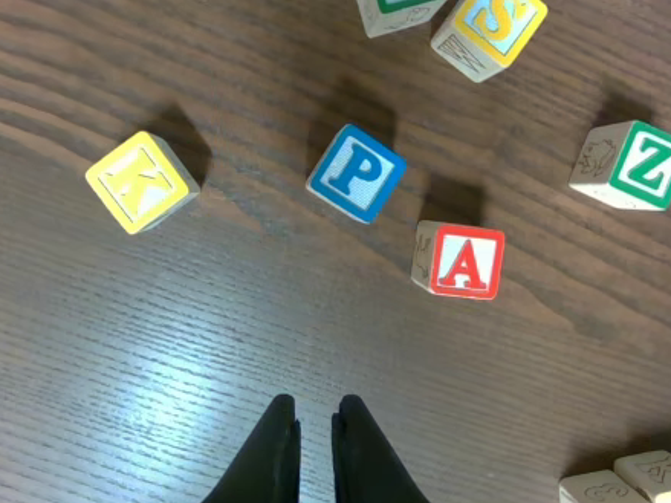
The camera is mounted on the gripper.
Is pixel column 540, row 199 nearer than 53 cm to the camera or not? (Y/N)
Y
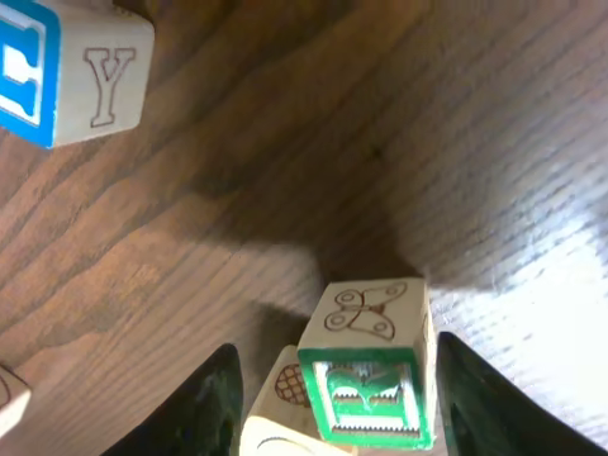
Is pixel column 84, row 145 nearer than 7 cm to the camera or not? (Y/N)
N
